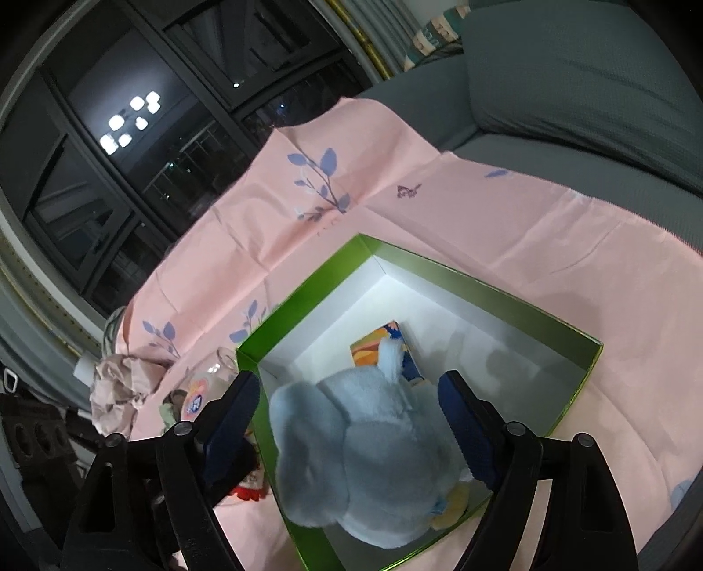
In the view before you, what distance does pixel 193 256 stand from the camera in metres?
0.58

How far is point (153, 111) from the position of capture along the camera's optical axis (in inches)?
30.22

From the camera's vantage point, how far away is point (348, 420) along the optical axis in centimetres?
12.9

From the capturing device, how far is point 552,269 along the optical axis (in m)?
0.22

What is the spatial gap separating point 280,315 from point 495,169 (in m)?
0.43

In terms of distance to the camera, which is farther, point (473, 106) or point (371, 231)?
point (473, 106)

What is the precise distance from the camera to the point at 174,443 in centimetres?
6.0

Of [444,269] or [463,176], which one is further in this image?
[463,176]

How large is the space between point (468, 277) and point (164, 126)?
1.39 m

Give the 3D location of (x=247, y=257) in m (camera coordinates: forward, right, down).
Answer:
(0.594, -0.235, -0.100)

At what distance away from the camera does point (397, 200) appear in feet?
1.54

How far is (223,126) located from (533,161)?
3.871 feet

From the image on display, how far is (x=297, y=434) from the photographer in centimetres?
11.5

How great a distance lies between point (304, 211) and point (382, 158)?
0.686 ft

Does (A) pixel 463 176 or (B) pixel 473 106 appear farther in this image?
(B) pixel 473 106

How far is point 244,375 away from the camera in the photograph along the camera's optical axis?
0.10 m

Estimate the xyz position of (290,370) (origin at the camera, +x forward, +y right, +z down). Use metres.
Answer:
(0.328, -0.073, 0.087)

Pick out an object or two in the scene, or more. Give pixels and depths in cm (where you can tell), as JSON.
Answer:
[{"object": "green box", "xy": [483, 285], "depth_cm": 16.7}, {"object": "dark window", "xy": [128, 118]}]
